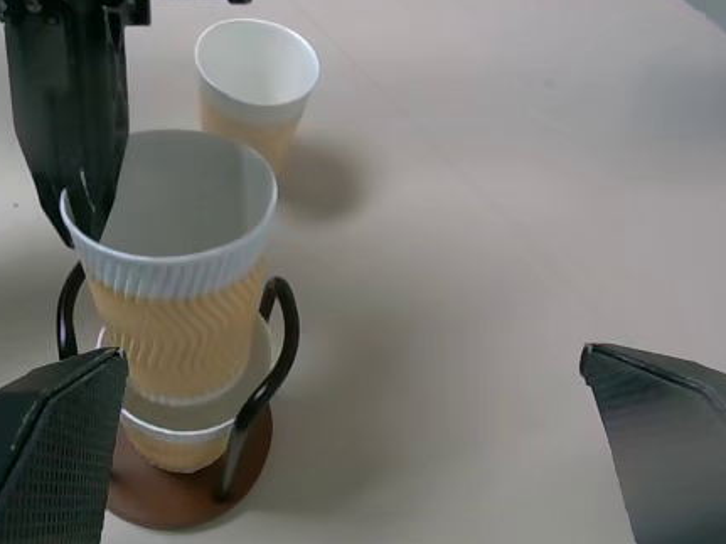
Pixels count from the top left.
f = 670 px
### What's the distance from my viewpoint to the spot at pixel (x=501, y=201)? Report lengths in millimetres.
Looks like 522 mm.

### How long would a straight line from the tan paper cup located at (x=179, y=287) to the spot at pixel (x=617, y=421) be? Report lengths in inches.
Close to 5.5 in.

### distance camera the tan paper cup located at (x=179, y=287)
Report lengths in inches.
It's roughly 7.9 in from the lens.

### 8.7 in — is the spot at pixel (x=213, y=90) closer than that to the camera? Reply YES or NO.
NO

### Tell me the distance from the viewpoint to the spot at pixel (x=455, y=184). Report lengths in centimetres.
Somewhere near 51.8 cm.

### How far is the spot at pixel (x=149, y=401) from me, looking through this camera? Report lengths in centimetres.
Somewhere near 24.7 cm.

